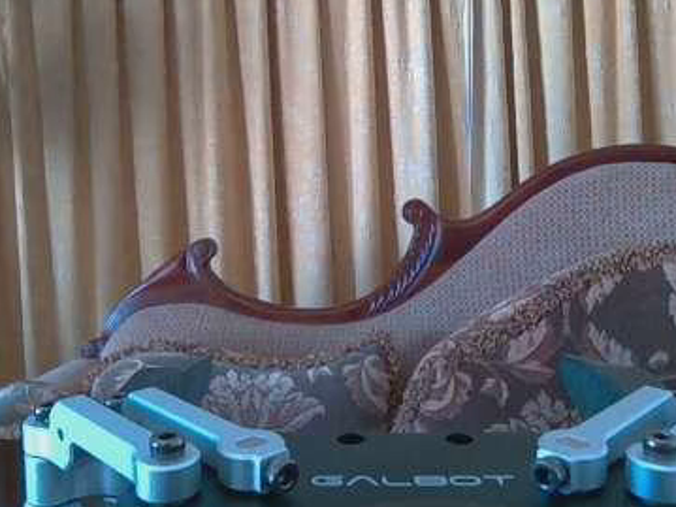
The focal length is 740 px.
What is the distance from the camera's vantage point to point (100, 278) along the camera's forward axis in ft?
8.500

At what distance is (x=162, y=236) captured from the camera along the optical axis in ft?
8.261

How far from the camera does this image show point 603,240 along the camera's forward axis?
165.4 centimetres

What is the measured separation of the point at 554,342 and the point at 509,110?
983 mm

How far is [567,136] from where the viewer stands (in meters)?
2.270

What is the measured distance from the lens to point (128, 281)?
257.2cm

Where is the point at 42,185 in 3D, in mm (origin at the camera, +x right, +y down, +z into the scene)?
(-1022, -238, 2557)

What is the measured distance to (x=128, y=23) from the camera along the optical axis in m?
2.439

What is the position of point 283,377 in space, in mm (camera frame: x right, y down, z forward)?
(-119, 272, 1660)

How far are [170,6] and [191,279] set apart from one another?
1021 millimetres

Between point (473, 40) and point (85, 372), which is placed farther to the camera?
point (473, 40)

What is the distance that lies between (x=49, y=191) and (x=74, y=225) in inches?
5.72

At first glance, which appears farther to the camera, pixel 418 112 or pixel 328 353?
pixel 418 112

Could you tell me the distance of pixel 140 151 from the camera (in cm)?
249.3

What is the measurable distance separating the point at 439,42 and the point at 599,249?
0.929 meters

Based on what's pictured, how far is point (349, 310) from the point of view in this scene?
1.866m

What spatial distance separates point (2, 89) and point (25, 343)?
34.99 inches

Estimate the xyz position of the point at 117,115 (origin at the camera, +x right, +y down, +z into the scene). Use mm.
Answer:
(-746, -469, 2488)

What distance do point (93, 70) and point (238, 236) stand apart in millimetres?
754

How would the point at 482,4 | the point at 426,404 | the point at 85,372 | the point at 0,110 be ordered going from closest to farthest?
the point at 426,404 → the point at 85,372 → the point at 482,4 → the point at 0,110

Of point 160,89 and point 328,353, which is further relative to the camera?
point 160,89

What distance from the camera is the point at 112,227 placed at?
255.4 cm

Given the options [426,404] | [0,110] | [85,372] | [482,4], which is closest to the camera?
[426,404]
